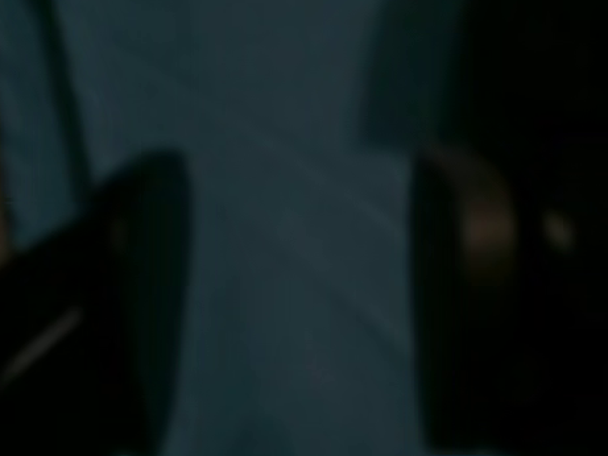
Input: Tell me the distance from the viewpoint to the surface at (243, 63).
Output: roughly 0.195 meters
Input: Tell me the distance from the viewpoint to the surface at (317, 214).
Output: roughly 0.193 meters
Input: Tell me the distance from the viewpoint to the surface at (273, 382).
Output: roughly 0.193 meters
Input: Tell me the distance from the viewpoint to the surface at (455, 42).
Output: roughly 0.191 meters
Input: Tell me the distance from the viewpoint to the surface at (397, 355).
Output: roughly 0.191 meters
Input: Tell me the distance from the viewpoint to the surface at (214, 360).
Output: roughly 0.194 meters
